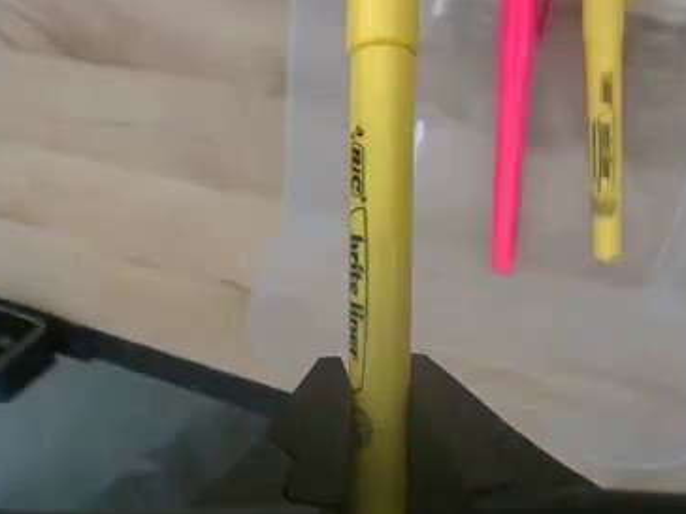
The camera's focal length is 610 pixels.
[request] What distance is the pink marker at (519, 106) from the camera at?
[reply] 8.2 inches.
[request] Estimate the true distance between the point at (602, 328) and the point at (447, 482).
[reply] 7.8 inches.
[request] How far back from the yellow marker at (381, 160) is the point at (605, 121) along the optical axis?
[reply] 4.4 inches.
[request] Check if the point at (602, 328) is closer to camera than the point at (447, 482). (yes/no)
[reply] No.
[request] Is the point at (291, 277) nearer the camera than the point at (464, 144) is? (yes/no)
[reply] No.
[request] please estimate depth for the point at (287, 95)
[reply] 9.8 inches.
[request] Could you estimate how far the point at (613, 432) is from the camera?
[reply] 10.4 inches.
